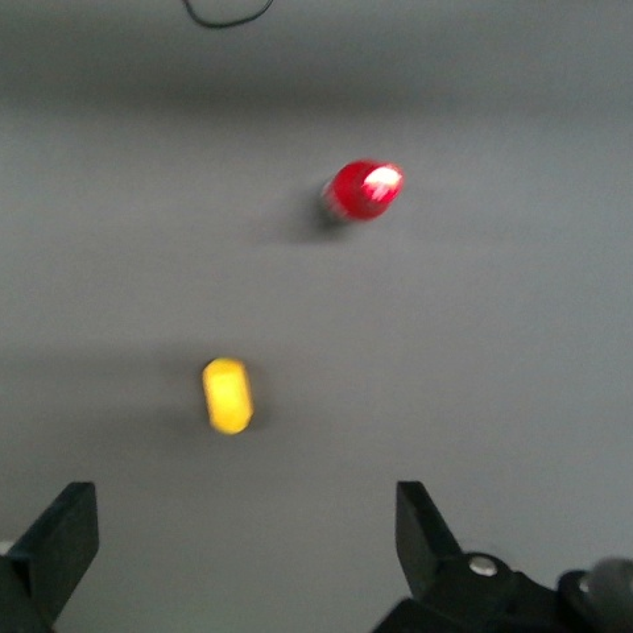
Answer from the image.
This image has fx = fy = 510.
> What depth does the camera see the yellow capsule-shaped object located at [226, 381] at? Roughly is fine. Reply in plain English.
0.53 m.
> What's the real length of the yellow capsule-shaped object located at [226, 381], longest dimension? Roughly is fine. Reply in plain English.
About 0.08 m, I think.
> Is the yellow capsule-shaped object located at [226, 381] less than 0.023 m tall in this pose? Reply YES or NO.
NO.
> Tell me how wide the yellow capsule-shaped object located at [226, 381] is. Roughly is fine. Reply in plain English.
About 0.05 m.
